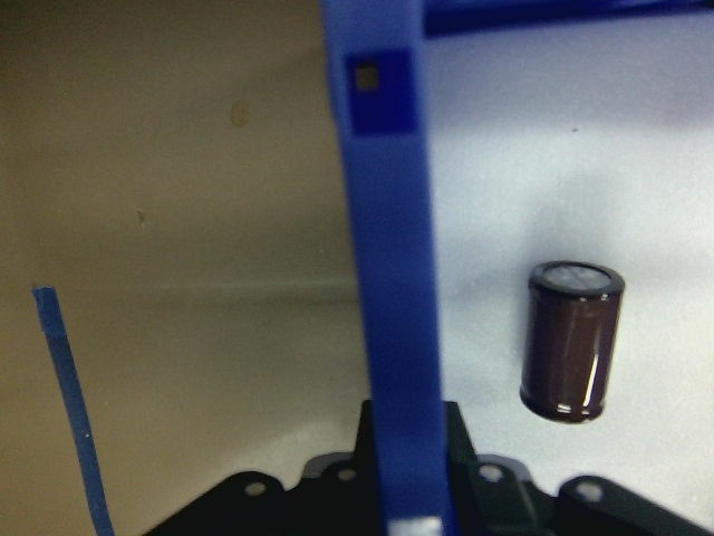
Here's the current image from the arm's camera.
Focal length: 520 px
<question>Need the closer of the spot at pixel 314,488 and the spot at pixel 498,144 to the camera.</question>
<answer>the spot at pixel 314,488</answer>
<question>Give an estimate of the distance between the spot at pixel 577,203 and the spot at pixel 498,144.</question>
<answer>0.036 m</answer>
<question>how far is the spot at pixel 305,499 from the spot at pixel 610,242 in real life</question>
<answer>0.148 m</answer>
<question>How far back from the lens is the spot at pixel 577,203?</question>
<answer>0.187 m</answer>
<question>distance camera the spot at pixel 305,499</question>
<answer>0.104 m</answer>
<question>The spot at pixel 10,467 — depth?</question>
<answer>0.271 m</answer>
